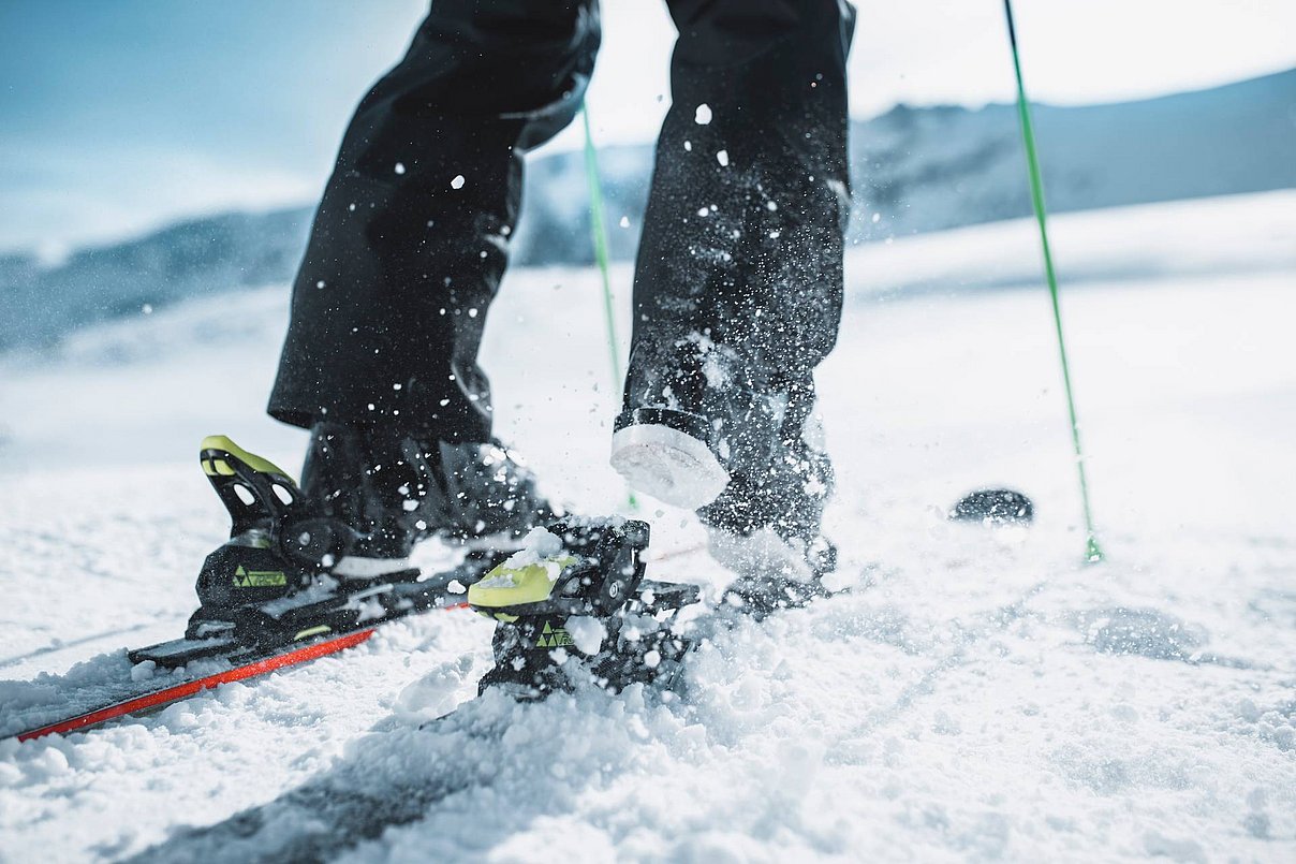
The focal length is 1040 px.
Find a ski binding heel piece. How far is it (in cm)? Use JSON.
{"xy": [579, 610], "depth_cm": 73.8}
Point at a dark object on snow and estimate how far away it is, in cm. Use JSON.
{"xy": [995, 508], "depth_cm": 132.3}
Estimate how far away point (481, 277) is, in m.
1.083
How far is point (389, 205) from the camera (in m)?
1.011
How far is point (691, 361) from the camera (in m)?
0.845
